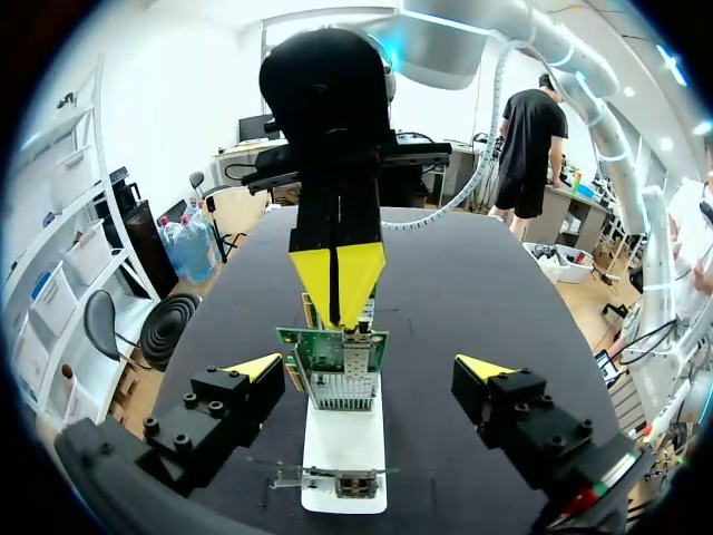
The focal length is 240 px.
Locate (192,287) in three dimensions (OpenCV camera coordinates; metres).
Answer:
(-1.329, 0.109, 1.413)

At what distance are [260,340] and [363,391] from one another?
0.178 meters

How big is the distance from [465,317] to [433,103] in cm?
288.7

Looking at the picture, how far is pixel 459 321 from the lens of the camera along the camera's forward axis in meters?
0.325

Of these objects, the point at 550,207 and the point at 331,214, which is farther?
the point at 550,207

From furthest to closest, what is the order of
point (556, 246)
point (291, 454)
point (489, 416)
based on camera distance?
point (556, 246) > point (291, 454) > point (489, 416)

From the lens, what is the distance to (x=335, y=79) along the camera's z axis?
0.089m

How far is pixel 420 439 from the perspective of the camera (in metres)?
0.195

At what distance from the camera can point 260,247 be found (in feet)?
1.505

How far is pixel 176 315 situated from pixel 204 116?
8.068 ft

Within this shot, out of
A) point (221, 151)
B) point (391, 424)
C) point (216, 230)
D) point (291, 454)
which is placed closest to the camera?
point (291, 454)

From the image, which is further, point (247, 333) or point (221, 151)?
point (221, 151)

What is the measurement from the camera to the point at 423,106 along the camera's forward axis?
2.234 metres

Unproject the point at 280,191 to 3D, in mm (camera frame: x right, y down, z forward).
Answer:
(-1188, -1108, 2901)

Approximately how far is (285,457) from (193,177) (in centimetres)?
237.7

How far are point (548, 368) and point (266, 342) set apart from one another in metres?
0.405

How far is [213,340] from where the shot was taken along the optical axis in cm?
27.5

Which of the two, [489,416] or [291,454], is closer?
[489,416]

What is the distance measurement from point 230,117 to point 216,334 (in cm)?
315.1

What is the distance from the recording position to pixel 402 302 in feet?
1.161

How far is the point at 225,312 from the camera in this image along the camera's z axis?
31.8 centimetres

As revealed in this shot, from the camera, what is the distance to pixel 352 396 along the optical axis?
18.4 centimetres

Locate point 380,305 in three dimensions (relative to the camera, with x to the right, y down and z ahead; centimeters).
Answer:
(1.9, 5.0, 34.8)
